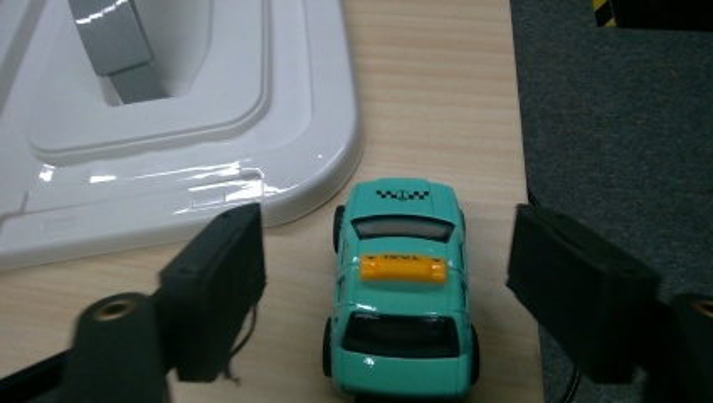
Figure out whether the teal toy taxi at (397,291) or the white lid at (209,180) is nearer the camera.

the teal toy taxi

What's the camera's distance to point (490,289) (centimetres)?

around 12 cm

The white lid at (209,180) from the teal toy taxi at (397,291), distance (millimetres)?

around 81 mm

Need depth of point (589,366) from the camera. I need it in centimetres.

around 7 cm

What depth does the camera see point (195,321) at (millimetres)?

around 61 mm

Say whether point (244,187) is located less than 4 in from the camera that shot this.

no

